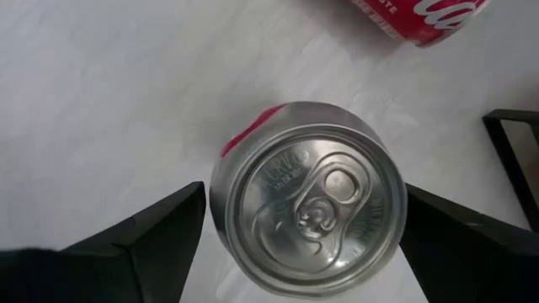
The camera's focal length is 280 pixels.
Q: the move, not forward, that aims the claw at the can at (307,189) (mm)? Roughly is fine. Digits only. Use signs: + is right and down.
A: [1, -17]
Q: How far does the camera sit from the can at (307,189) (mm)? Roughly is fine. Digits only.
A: 81
